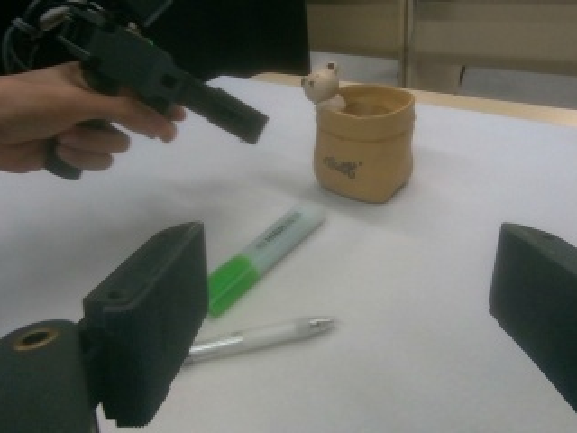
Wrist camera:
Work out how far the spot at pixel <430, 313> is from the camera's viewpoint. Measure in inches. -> About 8.9 inches
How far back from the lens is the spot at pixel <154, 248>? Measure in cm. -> About 8.2 centimeters
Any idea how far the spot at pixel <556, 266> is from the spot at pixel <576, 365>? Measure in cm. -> About 1.8 centimeters
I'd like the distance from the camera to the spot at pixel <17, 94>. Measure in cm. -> About 25.3 centimeters
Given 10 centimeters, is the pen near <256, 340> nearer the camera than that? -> No
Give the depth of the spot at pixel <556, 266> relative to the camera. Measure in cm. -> About 7.2 centimeters
